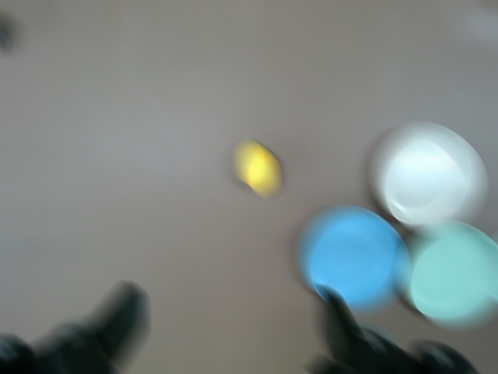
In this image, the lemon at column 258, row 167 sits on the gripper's right.
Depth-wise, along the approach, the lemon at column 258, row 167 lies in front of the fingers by 38.9 centimeters.
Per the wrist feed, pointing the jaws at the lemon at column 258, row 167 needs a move up.
